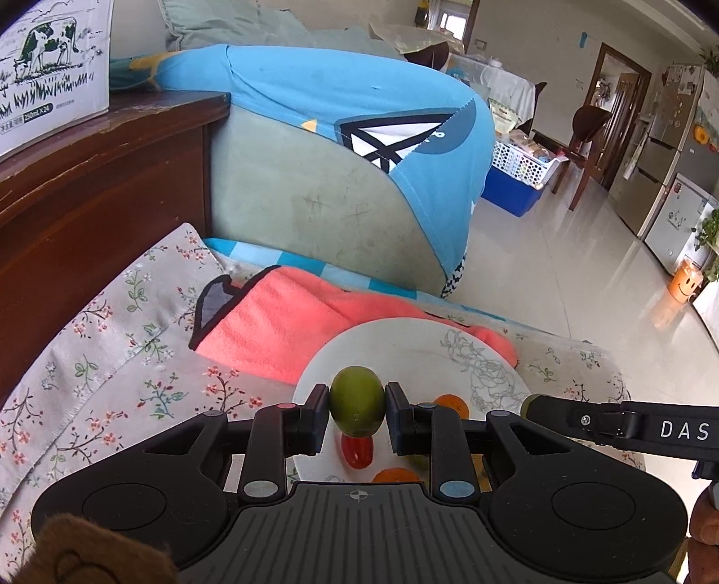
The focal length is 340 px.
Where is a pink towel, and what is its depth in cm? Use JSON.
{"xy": [279, 328], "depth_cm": 26.1}
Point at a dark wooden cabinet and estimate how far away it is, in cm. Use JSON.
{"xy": [90, 189], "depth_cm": 19.1}
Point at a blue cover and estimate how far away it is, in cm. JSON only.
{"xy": [337, 135], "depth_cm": 29.9}
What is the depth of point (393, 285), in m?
0.390
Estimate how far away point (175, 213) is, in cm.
32.1
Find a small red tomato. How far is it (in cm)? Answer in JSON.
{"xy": [357, 452], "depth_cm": 19.9}
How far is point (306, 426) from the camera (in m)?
0.104
